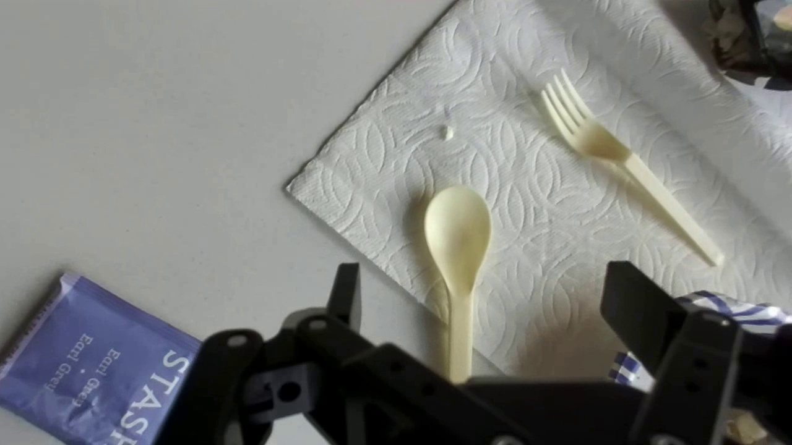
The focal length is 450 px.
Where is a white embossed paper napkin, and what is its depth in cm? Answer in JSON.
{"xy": [526, 248], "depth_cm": 24.7}
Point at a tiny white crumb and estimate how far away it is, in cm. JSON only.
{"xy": [448, 132], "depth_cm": 24.2}
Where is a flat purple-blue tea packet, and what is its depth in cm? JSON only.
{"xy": [92, 371], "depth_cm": 19.5}
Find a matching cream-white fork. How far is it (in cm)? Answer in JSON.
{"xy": [643, 177], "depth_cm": 25.6}
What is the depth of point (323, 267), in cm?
22.5
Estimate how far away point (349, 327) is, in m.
0.118
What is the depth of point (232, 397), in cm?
9.0
